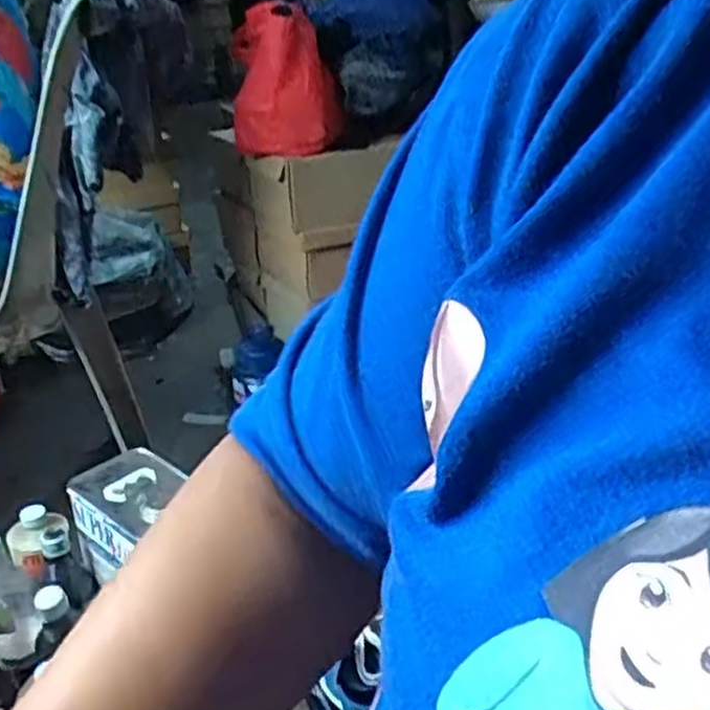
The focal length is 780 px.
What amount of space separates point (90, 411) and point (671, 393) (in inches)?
51.53

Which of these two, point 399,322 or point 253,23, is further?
point 253,23

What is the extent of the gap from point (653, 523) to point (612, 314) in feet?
0.146

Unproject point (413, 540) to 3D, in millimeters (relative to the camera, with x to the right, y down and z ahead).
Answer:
(14, 46, 194)

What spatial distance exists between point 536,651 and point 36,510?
919 mm

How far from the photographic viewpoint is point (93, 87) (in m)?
0.931

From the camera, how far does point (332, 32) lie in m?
1.111

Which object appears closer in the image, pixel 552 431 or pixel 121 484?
pixel 552 431

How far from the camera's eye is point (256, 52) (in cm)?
101.6

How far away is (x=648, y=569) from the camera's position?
0.499 feet

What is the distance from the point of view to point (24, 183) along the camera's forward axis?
34.42 inches

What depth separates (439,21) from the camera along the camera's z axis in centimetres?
120.0

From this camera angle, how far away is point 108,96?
3.164 feet

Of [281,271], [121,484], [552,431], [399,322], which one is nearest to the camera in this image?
[552,431]

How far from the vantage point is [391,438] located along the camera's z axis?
0.258 meters

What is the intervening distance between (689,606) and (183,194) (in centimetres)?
229.8

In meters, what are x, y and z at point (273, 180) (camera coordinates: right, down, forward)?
(-0.111, -0.238, 1.067)

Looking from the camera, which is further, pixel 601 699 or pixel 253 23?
pixel 253 23

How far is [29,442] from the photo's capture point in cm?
127.4

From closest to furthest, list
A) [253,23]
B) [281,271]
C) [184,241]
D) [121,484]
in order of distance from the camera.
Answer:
[121,484]
[253,23]
[281,271]
[184,241]

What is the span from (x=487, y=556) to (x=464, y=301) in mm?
63

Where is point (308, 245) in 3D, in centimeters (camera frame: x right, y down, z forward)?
(-6.5, -15.2, 108.8)

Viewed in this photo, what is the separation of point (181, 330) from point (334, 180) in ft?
2.464
